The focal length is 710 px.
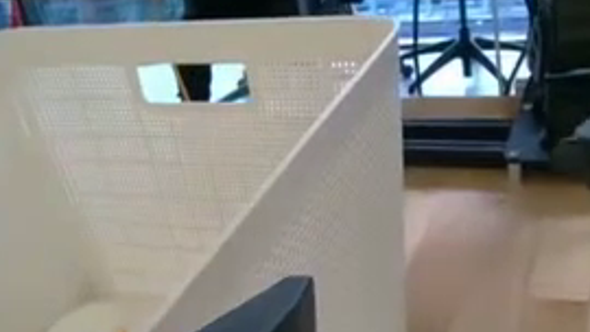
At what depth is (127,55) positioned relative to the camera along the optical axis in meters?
0.474

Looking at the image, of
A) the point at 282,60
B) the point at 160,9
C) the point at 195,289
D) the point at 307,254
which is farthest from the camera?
the point at 160,9

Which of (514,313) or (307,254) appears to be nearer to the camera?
(307,254)

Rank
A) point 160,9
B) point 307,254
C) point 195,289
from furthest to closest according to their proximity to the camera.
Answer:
point 160,9 → point 307,254 → point 195,289

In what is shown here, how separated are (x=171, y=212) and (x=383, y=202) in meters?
0.200

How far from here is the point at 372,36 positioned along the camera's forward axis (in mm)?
403

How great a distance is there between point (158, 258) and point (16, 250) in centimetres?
9.4

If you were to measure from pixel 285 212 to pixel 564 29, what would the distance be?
40.7cm

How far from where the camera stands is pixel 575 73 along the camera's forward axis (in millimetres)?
588

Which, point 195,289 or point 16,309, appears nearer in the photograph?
point 195,289

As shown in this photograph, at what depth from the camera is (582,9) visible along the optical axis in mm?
556

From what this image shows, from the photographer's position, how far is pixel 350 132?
0.309m

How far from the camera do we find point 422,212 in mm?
613

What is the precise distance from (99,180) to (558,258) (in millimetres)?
345

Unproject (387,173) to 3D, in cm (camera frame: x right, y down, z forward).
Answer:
(5.0, 0.4, 37.5)

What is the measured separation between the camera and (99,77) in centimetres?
49.0

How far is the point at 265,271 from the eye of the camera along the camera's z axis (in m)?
0.242

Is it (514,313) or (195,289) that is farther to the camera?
(514,313)

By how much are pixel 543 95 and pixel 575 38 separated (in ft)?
0.232

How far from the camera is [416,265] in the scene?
1.791 ft

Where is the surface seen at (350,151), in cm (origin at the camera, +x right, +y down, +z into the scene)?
(2.5, -0.6, 31.2)

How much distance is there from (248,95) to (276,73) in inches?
1.70

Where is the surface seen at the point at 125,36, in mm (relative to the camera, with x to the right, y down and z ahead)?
(-104, -82, 469)
